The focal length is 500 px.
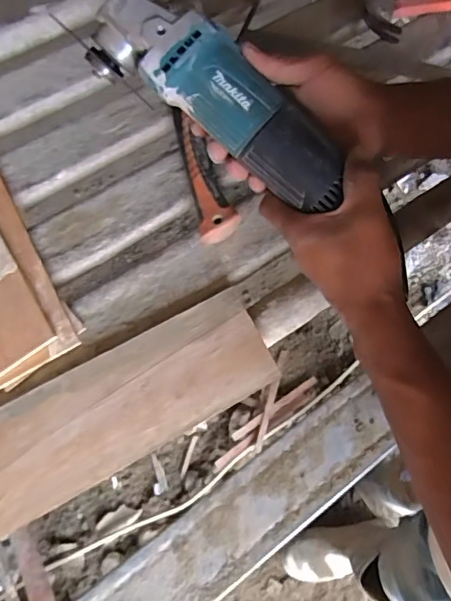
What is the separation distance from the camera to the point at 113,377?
478mm

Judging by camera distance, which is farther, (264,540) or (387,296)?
(264,540)

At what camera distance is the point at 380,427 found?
51.2 cm

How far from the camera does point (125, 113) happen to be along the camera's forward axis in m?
0.570

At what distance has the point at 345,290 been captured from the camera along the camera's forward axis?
358 millimetres

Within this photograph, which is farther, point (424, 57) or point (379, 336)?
point (424, 57)

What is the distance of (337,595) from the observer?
1246 mm

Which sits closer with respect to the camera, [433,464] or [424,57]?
[433,464]

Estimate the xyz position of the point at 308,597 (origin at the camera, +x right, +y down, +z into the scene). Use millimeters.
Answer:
(201, 665, 1252)

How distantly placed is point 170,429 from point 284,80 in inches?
11.87

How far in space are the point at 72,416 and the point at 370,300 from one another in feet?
0.907

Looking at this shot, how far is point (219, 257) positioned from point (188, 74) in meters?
0.204

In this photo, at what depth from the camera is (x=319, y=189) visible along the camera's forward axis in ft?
1.187

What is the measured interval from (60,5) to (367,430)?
61.0cm

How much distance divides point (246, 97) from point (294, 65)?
2.01 inches

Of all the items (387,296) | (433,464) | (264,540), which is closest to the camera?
(433,464)

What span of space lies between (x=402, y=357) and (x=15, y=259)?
1.232 feet

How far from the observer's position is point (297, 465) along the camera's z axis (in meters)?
0.512

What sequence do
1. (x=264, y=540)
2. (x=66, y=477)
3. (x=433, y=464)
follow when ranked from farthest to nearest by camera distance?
(x=264, y=540), (x=66, y=477), (x=433, y=464)

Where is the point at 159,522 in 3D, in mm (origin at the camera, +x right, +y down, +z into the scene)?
(-143, 508, 1305)

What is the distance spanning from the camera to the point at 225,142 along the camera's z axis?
366mm

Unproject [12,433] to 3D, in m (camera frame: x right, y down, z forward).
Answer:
(-0.174, 0.106, 0.468)

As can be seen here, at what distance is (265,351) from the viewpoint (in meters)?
0.465
